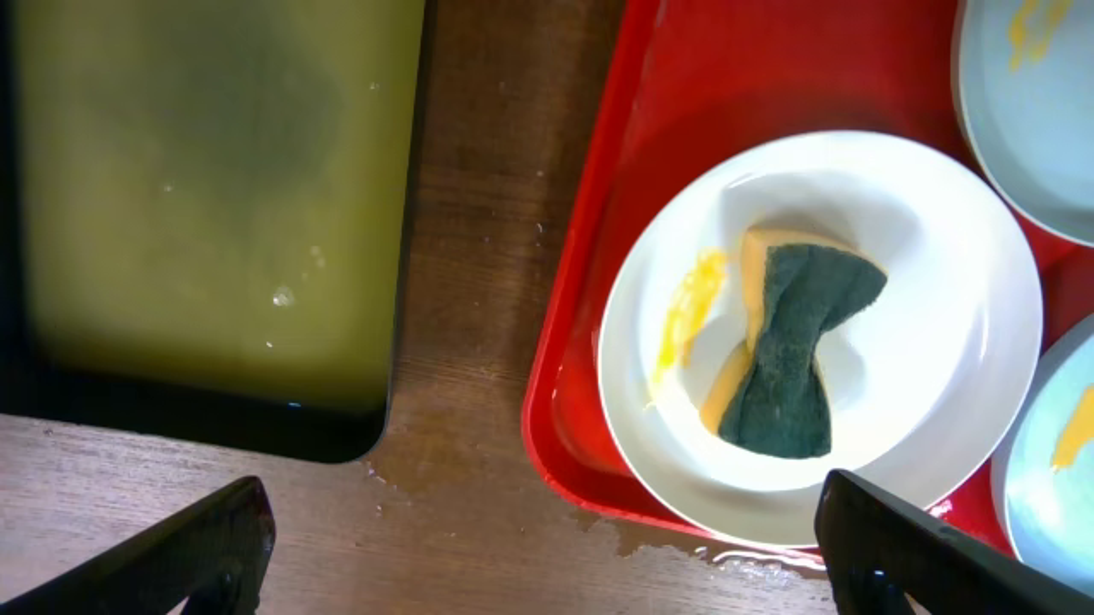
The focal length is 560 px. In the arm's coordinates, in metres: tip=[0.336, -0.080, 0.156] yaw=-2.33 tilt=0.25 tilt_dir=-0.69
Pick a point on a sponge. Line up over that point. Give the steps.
Sponge: at (811, 282)
Spot straight below the gripper: (552, 313)
Offset right in the image ≈ 0.101 m
Offset up in the image ≈ 0.019 m
Image right, in the arm's axes = (cos(yaw), sin(yaw)) = (cos(-2.33), sin(-2.33)) = (-0.688, -0.725)
Image up, in the arm's axes = (-sin(yaw), cos(yaw)) = (0.725, -0.688)
Move = offset right · image right + offset up · image up = 0.101 · (-0.688, -0.725) + 0.019 · (0.725, -0.688) = (-0.056, -0.086) m
New position = tip + move = (0.336, -0.080) + (-0.056, -0.086) = (0.280, -0.166) m
Length of the move = √((-0.056)² + (-0.086)²) = 0.103 m
Lined up to begin with (within 0.02 m)? 0.103 ≥ 0.02, so no
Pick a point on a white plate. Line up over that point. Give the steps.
White plate: at (929, 359)
Spot straight below the gripper: (552, 313)
Offset right in the image ≈ 0.176 m
Offset up in the image ≈ -0.022 m
Image right, in the arm's axes = (cos(yaw), sin(yaw)) = (cos(-2.33), sin(-2.33)) = (-0.688, -0.725)
Image up, in the arm's axes = (-sin(yaw), cos(yaw)) = (0.725, -0.688)
Move = offset right · image right + offset up · image up = 0.176 · (-0.688, -0.725) + (-0.022) · (0.725, -0.688) = (-0.137, -0.112) m
New position = tip + move = (0.336, -0.080) + (-0.137, -0.112) = (0.199, -0.192) m
Length of the move = √((-0.137)² + (-0.112)²) = 0.177 m
Lined up to begin with (within 0.02 m)? 0.177 ≥ 0.02, so no
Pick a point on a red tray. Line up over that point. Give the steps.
Red tray: at (739, 74)
Spot straight below the gripper: (552, 313)
Offset right in the image ≈ 0.077 m
Offset up in the image ≈ 0.102 m
Image right, in the arm's axes = (cos(yaw), sin(yaw)) = (cos(-2.33), sin(-2.33)) = (-0.688, -0.725)
Image up, in the arm's axes = (-sin(yaw), cos(yaw)) = (0.725, -0.688)
Move = offset right · image right + offset up · image up = 0.077 · (-0.688, -0.725) + 0.102 · (0.725, -0.688) = (0.021, -0.126) m
New position = tip + move = (0.336, -0.080) + (0.021, -0.126) = (0.357, -0.206) m
Length of the move = √(0.021² + (-0.126)²) = 0.128 m
Lined up to begin with (within 0.02 m)? 0.128 ≥ 0.02, so no
